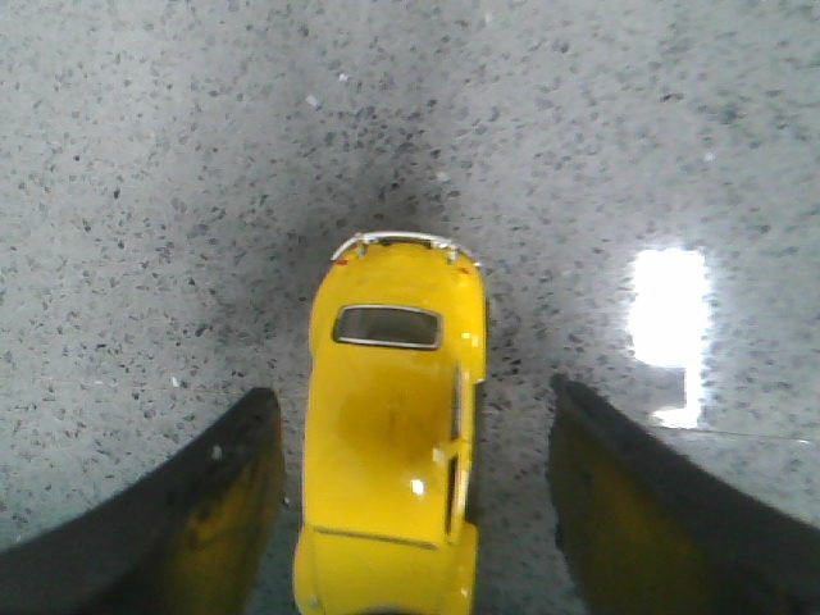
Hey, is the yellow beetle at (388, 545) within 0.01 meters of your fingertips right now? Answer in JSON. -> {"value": false}
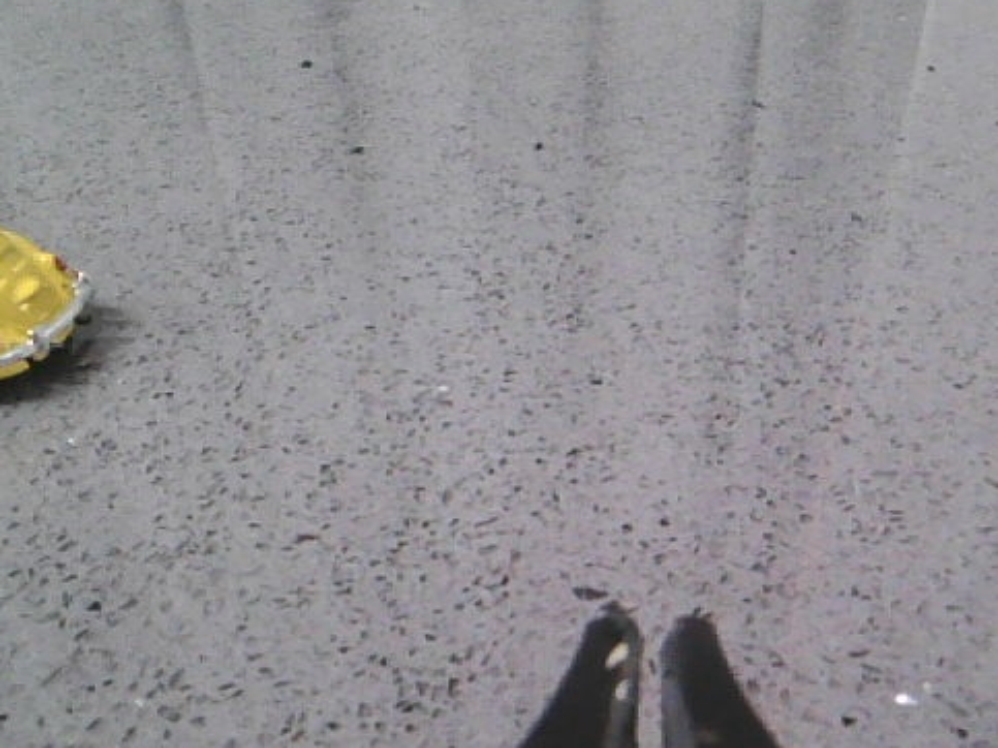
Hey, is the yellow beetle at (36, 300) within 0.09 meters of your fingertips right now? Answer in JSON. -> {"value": false}
